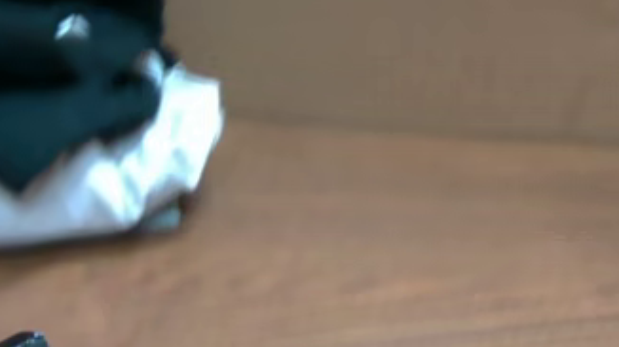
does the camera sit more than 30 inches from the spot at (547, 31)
nope
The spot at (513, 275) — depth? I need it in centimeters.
43.9 centimeters
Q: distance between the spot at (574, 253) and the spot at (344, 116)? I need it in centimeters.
26.8 centimeters
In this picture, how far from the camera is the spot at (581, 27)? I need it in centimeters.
59.4 centimeters
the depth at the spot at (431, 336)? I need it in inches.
14.8 inches
